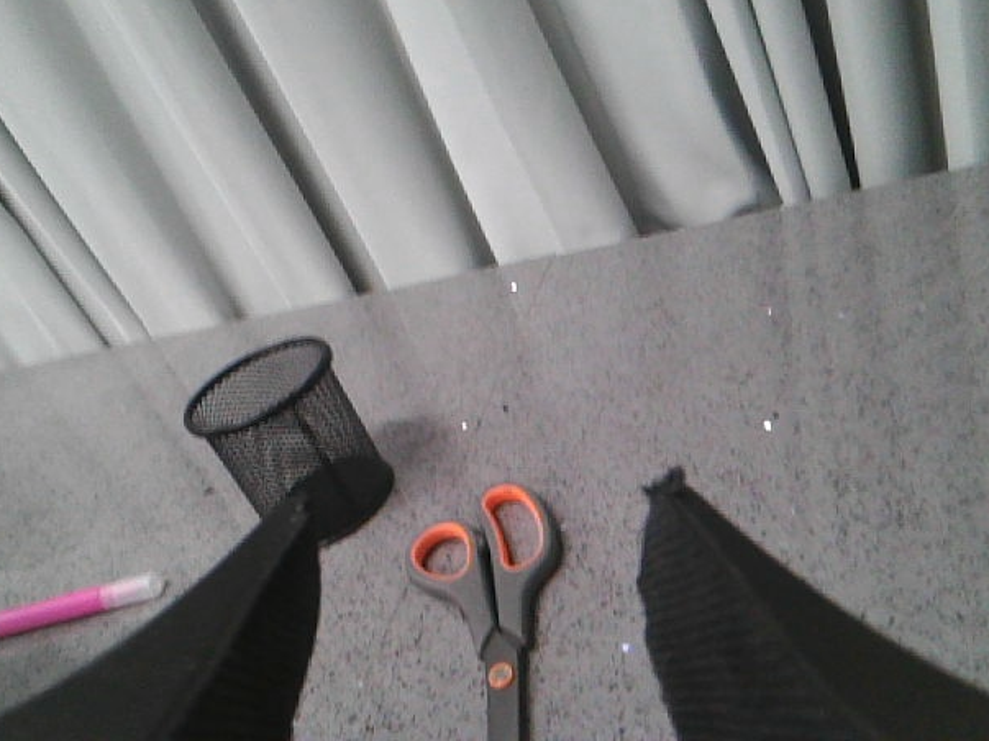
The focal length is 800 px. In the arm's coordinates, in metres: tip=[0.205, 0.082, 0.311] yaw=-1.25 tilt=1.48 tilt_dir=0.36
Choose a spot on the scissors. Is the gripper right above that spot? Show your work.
Scissors: pixel (494, 589)
Spot straight below the gripper: below the picture
Offset right in the picture ≈ -0.072 m
Offset up in the picture ≈ 0.193 m
Picture right, in the arm's axes = (cos(yaw), sin(yaw)) = (cos(-1.25), sin(-1.25)) = (0.315, -0.949)
Picture up, in the arm's axes = (-sin(yaw), cos(yaw)) = (0.949, 0.315)
Move = offset right * picture right + offset up * picture up = -0.072 * (0.315, -0.949) + 0.193 * (0.949, 0.315) = (0.160, 0.129) m
Goal = tip + move = (0.205, 0.082) + (0.160, 0.129) = (0.365, 0.211) m
Length of the move = sqrt(0.160^2 + 0.129^2) = 0.206 m
Lined up (within 0.02 m)? 0.206 >= 0.02, so no
